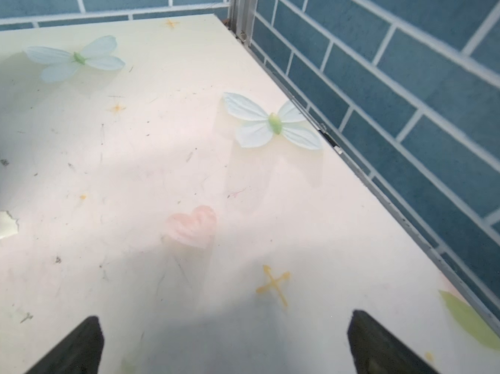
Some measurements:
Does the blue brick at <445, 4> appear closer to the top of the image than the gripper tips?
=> yes
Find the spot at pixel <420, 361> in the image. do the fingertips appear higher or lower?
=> higher
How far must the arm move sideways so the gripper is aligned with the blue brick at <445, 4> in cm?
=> right 17.0 cm
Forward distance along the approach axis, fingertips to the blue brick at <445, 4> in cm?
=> 16.5 cm
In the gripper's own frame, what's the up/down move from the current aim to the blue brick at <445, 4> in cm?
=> up 11.4 cm
